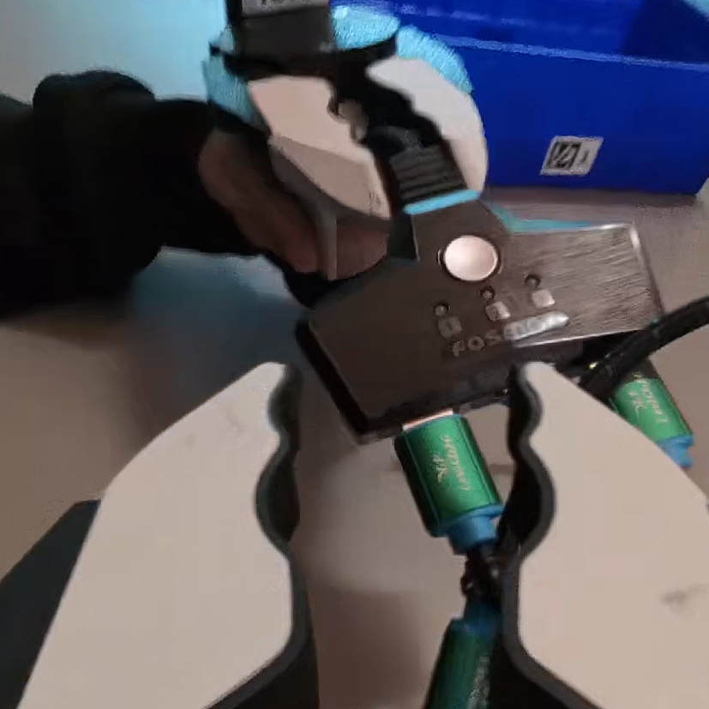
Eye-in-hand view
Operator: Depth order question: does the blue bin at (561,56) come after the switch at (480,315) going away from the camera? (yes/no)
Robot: yes
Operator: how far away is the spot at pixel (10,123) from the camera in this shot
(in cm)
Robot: 34.2
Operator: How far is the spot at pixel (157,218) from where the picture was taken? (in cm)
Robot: 34.9
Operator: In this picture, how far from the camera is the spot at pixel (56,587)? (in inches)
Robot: 3.2
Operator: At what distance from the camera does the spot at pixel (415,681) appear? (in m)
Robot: 0.247
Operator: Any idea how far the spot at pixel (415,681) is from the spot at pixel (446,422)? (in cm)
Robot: 13.3
